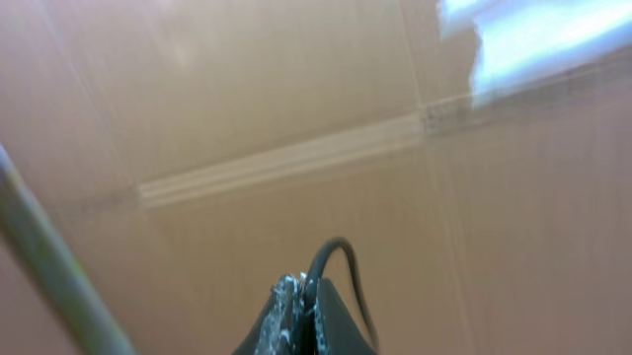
What's the range from the camera to the spot at x=463, y=165?
[A] 33.1 centimeters [B] 63.9 centimeters
Answer:
[A]
How far are the spot at x=113, y=261 and the spot at x=175, y=122 from each other?
[A] 20.8 centimeters [B] 29.2 centimeters
Answer:
[B]
How far is the spot at x=229, y=41 from me, looking through this camera?
[A] 20.4 centimeters [B] 34.5 centimeters
Answer:
[B]
Please estimate how far the spot at x=463, y=165 lies from the spot at x=104, y=116.
[A] 45.0 centimeters [B] 82.5 centimeters
Answer:
[A]
Check the photo: how much farther is the spot at x=113, y=261 than the spot at x=175, y=122?
[A] 23.2 centimeters [B] 12.7 centimeters
Answer:
[B]
